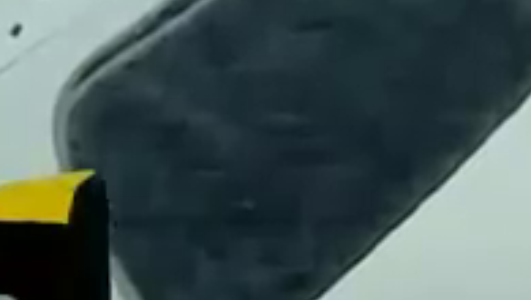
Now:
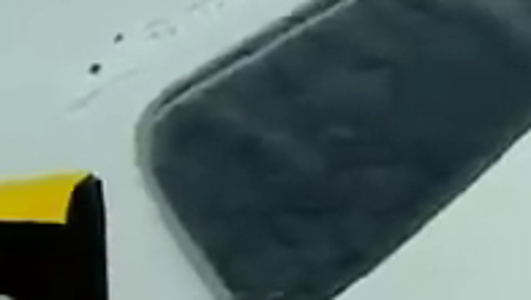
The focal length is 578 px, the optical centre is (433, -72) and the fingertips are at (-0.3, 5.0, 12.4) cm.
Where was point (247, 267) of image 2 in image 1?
[173, 290]
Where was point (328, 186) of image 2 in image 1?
[266, 186]
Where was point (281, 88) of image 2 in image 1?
[212, 55]
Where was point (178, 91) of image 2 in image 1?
[99, 62]
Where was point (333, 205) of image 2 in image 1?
[273, 212]
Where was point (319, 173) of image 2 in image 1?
[256, 169]
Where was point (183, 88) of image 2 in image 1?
[105, 58]
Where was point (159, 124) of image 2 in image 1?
[77, 105]
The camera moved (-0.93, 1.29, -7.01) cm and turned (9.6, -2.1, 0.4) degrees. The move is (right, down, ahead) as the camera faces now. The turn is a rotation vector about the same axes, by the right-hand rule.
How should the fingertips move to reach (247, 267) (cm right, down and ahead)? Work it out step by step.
In image 1: (173, 290)
Lens distortion: too large to triangulate
Depth by eye: about 23.0 cm
Right of the camera: about -8.8 cm
Down from the camera: about 16.1 cm
Offset = (right, down, depth) - fingertips = (-8.8, 16.1, 23.0) - (-0.3, 5.0, 12.4) = (-8.5, 11.1, 10.6) cm
Between the fingers? no
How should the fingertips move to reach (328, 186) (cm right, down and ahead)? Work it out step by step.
In image 1: (266, 186)
Lens distortion: large, but it mostly cancels out here
With the camera's turn undone = (266, 186) rotated by (-9.6, 2.1, -0.4) degrees = (276, 310)
Parallax in y = 310 - 186 = 124 px
Pixels from centre = 310 - (-72) = 382 px
Depth = (focal length * move down - pixels from centre * move ahead) / parallax = (578 * 1.29 - 382 * (-7.01)) / 124 = (745.62 - (-2677.82)) / 124 = 3423.44 / 124 = 27.6 cm
Right of the camera: about -5.5 cm
Down from the camera: about 13.4 cm
Offset = (right, down, depth) - fingertips = (-5.5, 13.4, 27.6) - (-0.3, 5.0, 12.4) = (-5.2, 8.4, 15.2) cm
Between the fingers? no
